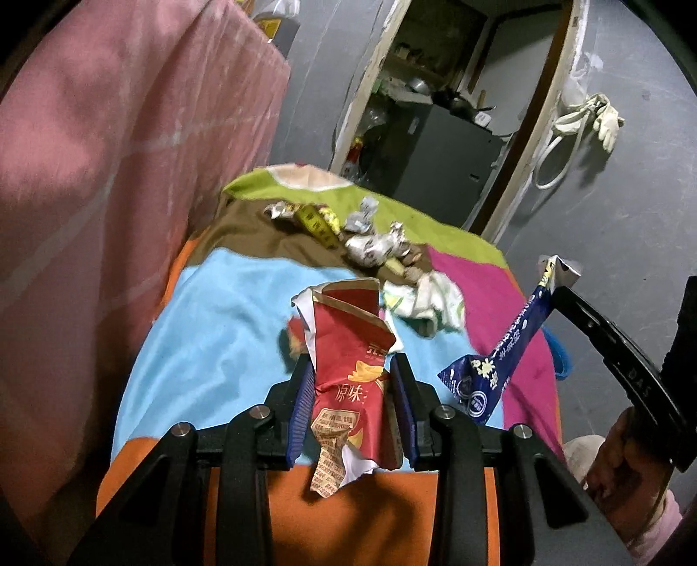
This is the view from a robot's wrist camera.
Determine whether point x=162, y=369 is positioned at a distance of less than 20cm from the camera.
yes
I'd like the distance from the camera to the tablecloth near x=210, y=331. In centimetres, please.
15.2cm
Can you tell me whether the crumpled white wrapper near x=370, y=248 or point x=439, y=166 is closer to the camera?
the crumpled white wrapper near x=370, y=248
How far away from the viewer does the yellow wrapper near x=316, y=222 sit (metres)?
0.252m
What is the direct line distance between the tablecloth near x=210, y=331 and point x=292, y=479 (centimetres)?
10.1cm
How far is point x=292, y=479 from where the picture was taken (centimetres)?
10.5cm
